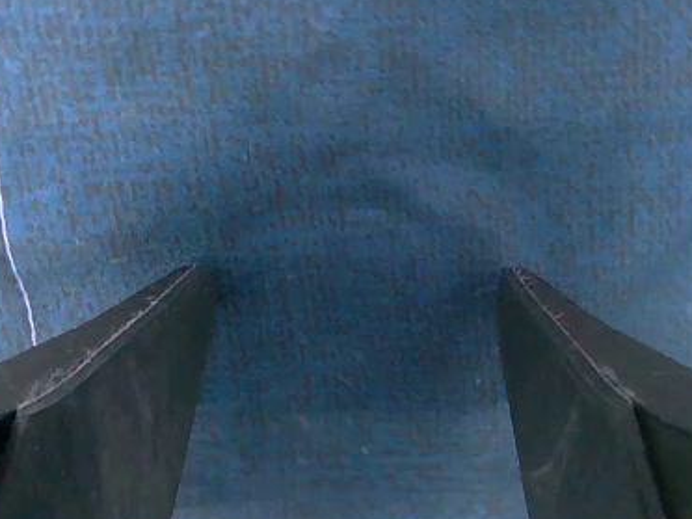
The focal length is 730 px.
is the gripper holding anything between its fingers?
no, nothing gripped
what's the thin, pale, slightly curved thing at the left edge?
it looks like a loose piece of thread or string.
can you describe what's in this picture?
two dark gripper fingers are spread apart over a blue, ribbed-looking fabric, with a thin white strand at the left.
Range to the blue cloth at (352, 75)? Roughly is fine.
137 mm
